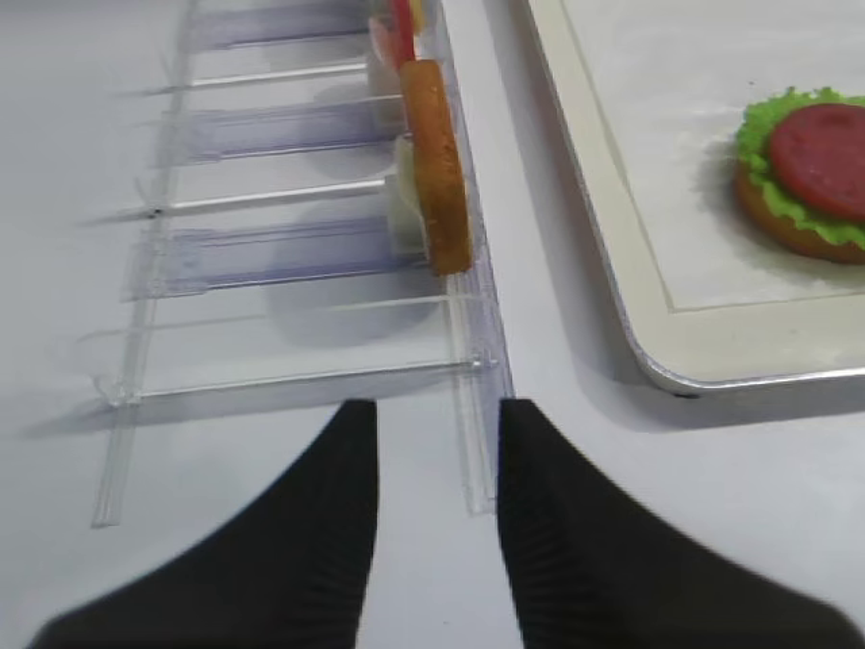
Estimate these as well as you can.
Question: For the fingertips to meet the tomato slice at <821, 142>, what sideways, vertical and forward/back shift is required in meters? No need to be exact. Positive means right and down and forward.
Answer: +0.20, -0.02, +0.24

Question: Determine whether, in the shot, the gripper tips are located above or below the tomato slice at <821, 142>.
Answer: below

